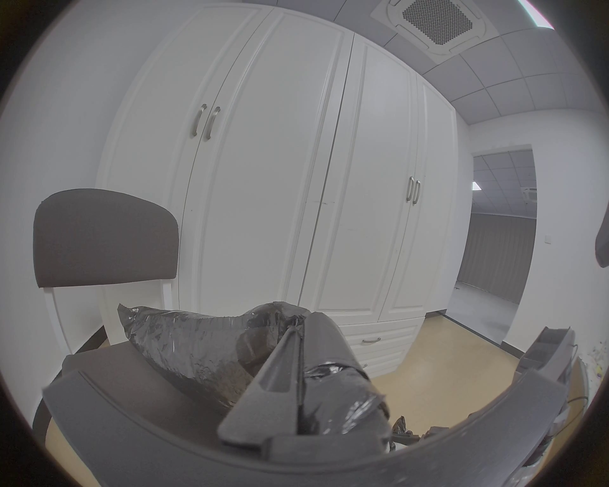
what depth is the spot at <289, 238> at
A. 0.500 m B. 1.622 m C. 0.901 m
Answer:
A
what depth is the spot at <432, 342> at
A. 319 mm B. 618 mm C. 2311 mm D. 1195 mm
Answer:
D
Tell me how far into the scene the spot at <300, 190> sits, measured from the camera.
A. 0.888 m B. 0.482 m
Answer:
B
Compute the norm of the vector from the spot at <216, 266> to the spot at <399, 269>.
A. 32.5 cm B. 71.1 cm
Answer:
B
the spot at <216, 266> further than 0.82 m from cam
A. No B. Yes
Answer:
A
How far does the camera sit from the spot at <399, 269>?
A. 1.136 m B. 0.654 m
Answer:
B
